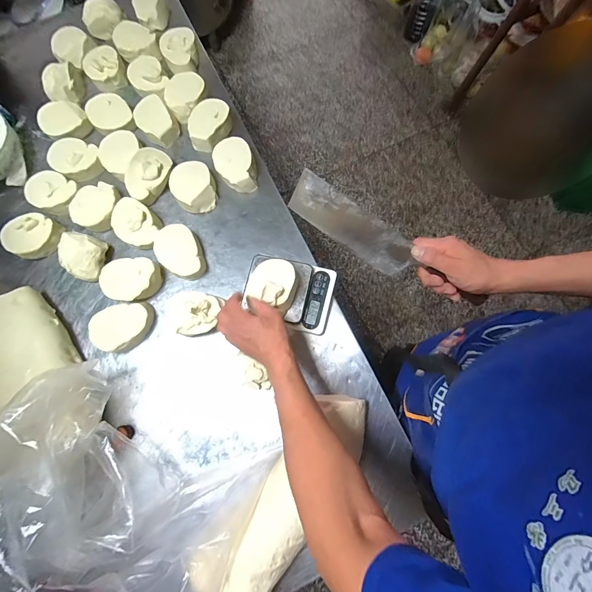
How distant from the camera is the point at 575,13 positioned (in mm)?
1176

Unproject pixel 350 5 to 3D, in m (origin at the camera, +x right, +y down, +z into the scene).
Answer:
(0.344, -1.825, 2.052)

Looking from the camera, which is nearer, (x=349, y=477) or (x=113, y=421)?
(x=349, y=477)

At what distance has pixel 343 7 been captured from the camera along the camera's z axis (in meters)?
2.047

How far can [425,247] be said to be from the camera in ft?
1.542

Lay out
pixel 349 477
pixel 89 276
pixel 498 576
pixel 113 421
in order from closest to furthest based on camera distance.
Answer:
pixel 498 576, pixel 349 477, pixel 113 421, pixel 89 276

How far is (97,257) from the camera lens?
69.3 cm

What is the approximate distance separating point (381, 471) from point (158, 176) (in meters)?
0.775

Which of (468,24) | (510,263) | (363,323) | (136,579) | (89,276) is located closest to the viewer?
(510,263)

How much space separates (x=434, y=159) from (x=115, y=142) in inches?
60.82

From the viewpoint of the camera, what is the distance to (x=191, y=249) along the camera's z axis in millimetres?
674

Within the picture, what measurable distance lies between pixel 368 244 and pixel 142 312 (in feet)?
1.505

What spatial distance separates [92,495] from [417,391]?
619 millimetres

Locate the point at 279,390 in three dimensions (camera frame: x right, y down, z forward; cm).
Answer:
(-2.2, 12.8, 44.0)

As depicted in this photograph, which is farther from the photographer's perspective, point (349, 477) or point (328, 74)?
point (328, 74)

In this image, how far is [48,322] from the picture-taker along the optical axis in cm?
64.4

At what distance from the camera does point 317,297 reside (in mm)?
659

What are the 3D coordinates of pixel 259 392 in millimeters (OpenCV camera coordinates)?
(-73, 194, 658)

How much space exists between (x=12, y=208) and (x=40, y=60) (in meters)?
0.430

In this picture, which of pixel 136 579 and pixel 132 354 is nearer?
pixel 136 579

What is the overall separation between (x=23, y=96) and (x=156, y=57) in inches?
15.00

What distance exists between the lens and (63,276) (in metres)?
0.719

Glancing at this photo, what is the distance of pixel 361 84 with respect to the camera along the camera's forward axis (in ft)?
6.122
